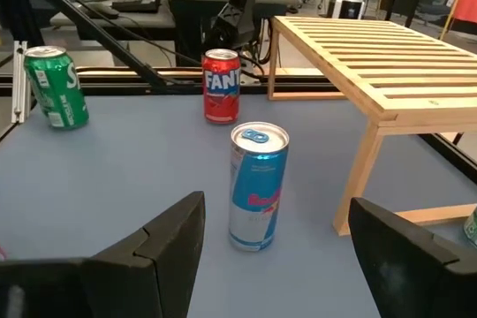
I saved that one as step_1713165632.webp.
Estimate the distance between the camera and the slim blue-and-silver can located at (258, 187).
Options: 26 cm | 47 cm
26 cm
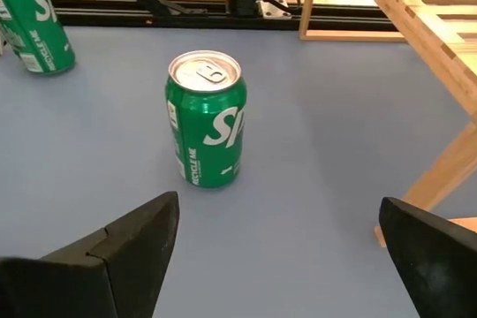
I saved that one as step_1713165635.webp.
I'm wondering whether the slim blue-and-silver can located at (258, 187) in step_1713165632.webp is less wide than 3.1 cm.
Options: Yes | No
No
